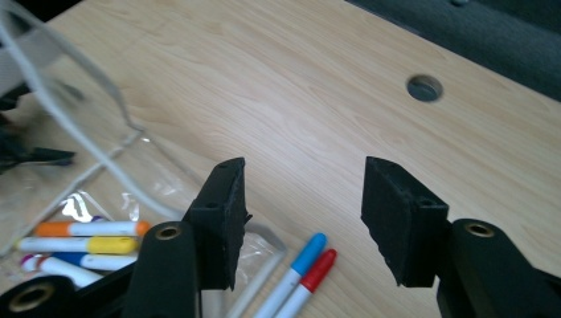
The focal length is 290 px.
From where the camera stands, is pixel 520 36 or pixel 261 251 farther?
pixel 520 36

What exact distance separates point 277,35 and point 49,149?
34.0 cm

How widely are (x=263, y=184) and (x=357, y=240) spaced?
0.397 feet

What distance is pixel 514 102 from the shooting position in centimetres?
37.8

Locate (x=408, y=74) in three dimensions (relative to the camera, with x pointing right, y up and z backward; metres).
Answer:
(0.180, 0.118, -0.403)

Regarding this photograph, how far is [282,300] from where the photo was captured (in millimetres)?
273

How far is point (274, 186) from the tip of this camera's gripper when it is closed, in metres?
0.227

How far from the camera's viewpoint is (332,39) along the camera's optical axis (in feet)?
1.436

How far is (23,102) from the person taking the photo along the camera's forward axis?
40.2 centimetres

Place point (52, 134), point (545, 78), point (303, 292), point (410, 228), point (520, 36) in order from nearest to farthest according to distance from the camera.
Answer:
point (410, 228)
point (303, 292)
point (52, 134)
point (545, 78)
point (520, 36)

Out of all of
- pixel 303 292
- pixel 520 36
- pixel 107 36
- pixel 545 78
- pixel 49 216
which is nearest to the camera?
pixel 303 292

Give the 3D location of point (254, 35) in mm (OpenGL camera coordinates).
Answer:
(-39, 192, -446)

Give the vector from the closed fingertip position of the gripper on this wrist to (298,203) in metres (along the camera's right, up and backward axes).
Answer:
(0.012, -0.044, -0.215)

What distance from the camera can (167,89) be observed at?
40.5 cm

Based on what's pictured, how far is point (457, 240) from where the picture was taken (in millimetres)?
63

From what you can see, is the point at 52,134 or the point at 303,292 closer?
the point at 303,292

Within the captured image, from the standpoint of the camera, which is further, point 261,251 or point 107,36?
point 107,36

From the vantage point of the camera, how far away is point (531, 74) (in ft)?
3.960

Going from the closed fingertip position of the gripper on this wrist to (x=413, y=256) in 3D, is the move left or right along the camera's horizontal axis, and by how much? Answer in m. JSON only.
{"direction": "right", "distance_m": 0.025}

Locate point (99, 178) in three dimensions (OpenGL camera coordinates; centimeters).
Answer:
(-21.9, -2.3, -34.7)

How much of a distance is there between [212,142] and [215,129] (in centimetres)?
2.0

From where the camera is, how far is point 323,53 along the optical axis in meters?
0.425

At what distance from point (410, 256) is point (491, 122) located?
385 millimetres

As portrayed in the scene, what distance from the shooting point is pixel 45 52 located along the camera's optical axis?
9.27 inches

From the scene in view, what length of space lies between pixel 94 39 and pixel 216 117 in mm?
260

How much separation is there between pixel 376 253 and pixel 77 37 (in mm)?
539

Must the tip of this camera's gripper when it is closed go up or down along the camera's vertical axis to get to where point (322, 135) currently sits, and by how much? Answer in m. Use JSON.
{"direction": "up", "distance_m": 0.036}
